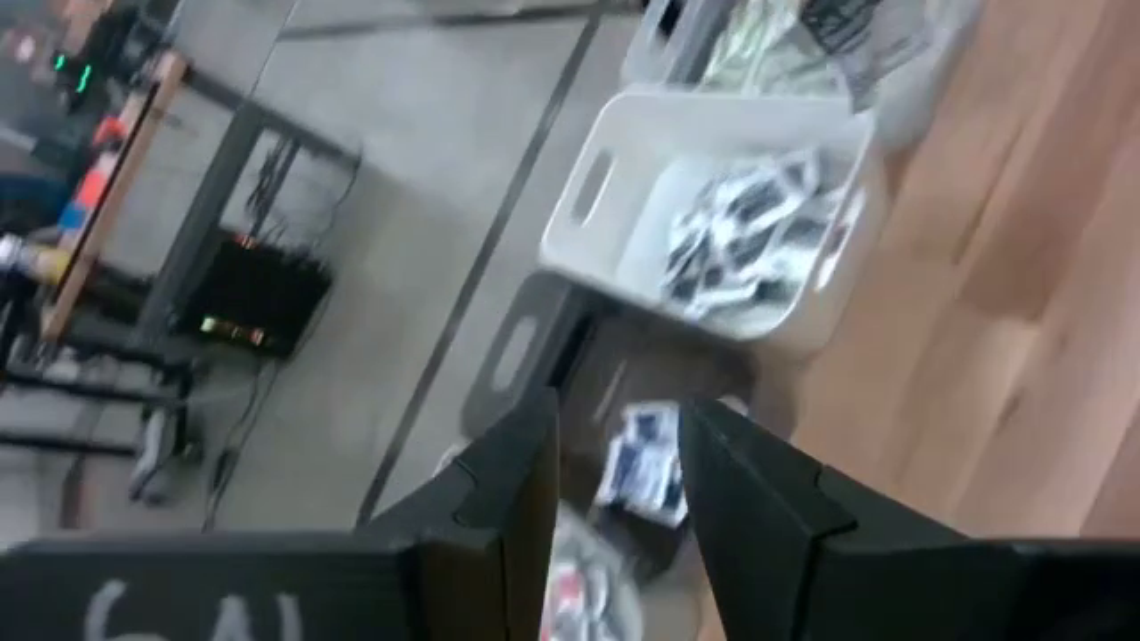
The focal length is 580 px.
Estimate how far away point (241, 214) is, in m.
2.757
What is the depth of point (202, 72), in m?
2.398
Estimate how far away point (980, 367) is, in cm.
29.7
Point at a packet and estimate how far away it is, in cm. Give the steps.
Pixel: (645, 467)
Edge pixels: (638, 516), (669, 400)
Apparent size = √((669 − 638)² + (516 − 400)²) = 120 px
Real size ≈ 7.9 cm
Distance = focal length × real size / apparent size = 580 × 7.9 / 120 = 38.2 cm
